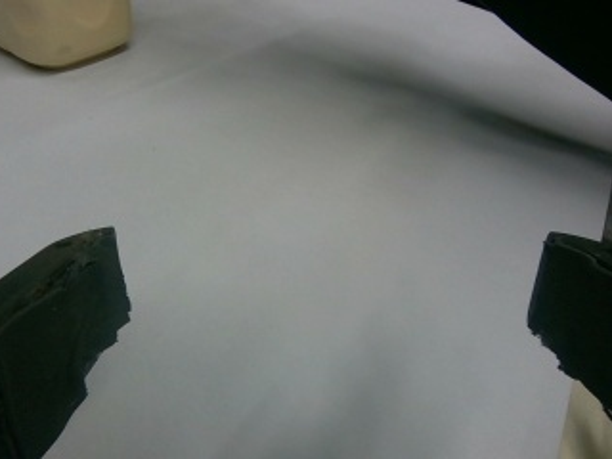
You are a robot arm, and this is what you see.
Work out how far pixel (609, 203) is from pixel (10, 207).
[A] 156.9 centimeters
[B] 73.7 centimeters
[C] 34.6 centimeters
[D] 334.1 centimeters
C
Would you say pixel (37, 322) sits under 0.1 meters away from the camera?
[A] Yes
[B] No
A
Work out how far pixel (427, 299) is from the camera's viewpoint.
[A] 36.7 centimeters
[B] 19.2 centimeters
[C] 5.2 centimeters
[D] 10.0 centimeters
B
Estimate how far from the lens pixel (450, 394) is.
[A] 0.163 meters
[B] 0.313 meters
A
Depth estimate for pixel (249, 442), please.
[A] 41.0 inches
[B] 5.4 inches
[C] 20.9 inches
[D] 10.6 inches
B
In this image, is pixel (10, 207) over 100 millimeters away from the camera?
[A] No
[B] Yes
B
